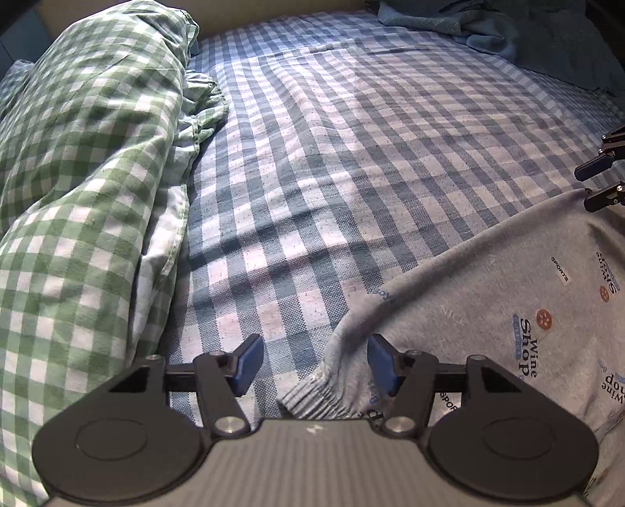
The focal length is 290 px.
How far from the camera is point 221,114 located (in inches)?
11.82

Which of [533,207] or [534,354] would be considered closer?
[534,354]

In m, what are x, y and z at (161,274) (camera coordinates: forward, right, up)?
(0.168, -0.098, -0.002)

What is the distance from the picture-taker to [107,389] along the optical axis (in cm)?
6.5

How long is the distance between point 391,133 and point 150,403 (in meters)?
0.30

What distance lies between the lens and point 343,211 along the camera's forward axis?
228 millimetres

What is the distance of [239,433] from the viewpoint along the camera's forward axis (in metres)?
0.06

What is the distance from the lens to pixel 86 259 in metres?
0.12

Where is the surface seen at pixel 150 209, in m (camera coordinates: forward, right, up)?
(0.172, -0.112, 0.042)

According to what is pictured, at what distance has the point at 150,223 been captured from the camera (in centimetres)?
17.9

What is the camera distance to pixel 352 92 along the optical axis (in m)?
0.32

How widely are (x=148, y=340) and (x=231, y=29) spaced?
29.74 inches

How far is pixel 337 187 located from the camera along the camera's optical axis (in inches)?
9.46

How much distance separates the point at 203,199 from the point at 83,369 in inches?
7.34

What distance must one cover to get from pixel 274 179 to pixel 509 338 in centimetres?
23.4

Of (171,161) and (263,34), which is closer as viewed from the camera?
(171,161)

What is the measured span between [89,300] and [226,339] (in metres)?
0.10

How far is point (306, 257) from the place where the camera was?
0.692 ft

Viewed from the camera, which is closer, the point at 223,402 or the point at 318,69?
the point at 223,402

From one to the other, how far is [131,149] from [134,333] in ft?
0.40

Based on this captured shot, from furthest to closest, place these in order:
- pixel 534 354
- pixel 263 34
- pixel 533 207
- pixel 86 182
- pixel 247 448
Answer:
pixel 263 34 > pixel 533 207 > pixel 534 354 > pixel 86 182 > pixel 247 448

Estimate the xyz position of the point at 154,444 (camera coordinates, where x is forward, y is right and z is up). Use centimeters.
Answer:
(4.7, -3.5, -3.8)

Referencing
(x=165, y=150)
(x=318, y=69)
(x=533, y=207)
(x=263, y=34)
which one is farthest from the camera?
(x=263, y=34)
